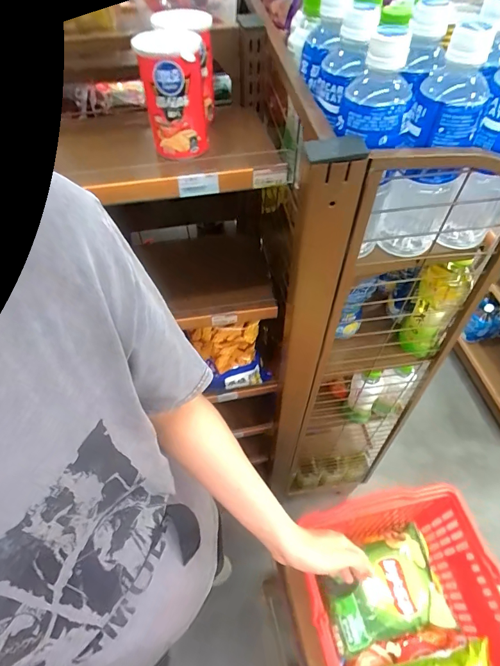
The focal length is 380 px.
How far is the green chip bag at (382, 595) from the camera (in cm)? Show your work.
Opposite edges: (326, 608), (436, 577)
Actual size ~ 19.9 cm
Size in pixels = sqrt((436 - 326)**2 + (608 - 577)**2) = 114 px
Distance = focal length * actual size / size in pixels = 380 * 19.9 / 114 = 66.3 cm
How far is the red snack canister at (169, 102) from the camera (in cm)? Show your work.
Opposite edges: (164, 29), (174, 159)
Actual size ~ 15.2 cm
Size in pixels = sqrt((174 - 164)**2 + (159 - 29)**2) = 130 px
Distance = focal length * actual size / size in pixels = 380 * 15.2 / 130 = 44.4 cm
